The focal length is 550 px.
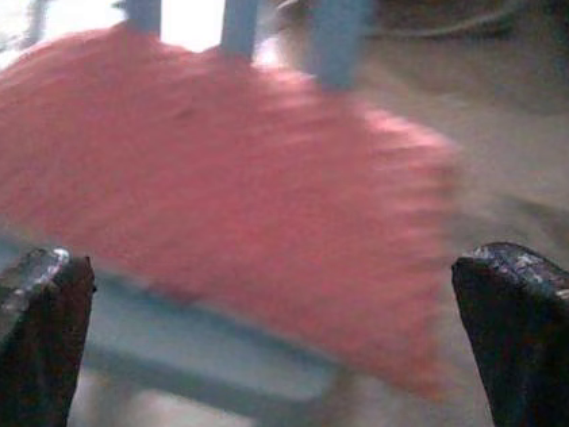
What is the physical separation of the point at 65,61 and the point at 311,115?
0.681 feet

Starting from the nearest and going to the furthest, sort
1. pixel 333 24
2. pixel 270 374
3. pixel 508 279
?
pixel 508 279 < pixel 270 374 < pixel 333 24

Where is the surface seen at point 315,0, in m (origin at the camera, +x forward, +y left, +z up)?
(0.455, -0.025, 0.173)

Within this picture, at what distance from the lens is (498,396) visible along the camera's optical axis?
92 millimetres

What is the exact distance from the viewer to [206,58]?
46.3 centimetres

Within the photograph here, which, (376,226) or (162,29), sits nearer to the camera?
(376,226)

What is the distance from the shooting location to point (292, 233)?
36.5 cm

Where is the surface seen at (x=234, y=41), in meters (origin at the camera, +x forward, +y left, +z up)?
(0.484, 0.044, 0.151)

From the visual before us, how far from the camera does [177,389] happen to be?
1.178 feet

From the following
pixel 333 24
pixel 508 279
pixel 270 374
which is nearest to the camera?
pixel 508 279

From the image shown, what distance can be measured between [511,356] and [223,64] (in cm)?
41.2

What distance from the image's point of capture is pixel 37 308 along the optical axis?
0.073 m

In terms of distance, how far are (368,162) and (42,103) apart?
255mm

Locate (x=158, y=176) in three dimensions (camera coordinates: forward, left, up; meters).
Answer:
(0.386, 0.089, 0.026)

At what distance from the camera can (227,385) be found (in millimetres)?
346

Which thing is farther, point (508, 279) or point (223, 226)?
point (223, 226)

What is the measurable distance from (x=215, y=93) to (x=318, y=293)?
18.5cm

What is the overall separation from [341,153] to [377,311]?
125mm

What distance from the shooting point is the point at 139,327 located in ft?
1.198

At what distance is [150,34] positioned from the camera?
0.482 metres

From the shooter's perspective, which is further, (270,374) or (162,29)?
(162,29)

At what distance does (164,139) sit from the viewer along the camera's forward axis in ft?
1.320

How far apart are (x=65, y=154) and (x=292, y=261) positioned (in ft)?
0.613
